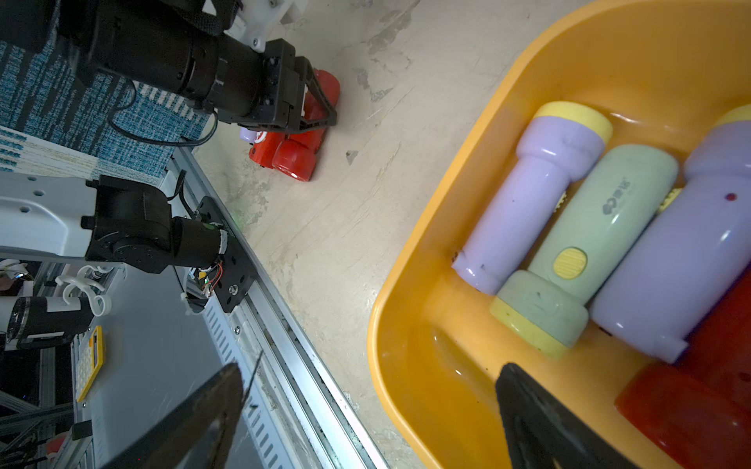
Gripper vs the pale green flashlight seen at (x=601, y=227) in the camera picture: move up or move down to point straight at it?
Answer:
Up.
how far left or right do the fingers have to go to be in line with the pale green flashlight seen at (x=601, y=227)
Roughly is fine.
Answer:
127 mm right.
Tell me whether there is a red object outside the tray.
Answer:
Yes, there is a red object on the surface by the black gripper at the top left.
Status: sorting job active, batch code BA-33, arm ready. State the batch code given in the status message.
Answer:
The batch code is BA-33.
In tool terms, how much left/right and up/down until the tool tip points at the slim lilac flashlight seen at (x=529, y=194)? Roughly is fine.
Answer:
101 mm right, 32 mm up.
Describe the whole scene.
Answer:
A yellow-orange tray holding lilac, pale green and red items, including flashlights, sits on a pale, scuffed work surface. To the left, a black robot arm with a gripper is at a red object on the same surface. Metal rails, cables and other equipment fill the lower left.
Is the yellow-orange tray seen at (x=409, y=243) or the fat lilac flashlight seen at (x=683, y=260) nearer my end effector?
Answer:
The yellow-orange tray.
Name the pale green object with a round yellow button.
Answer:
A flashlight
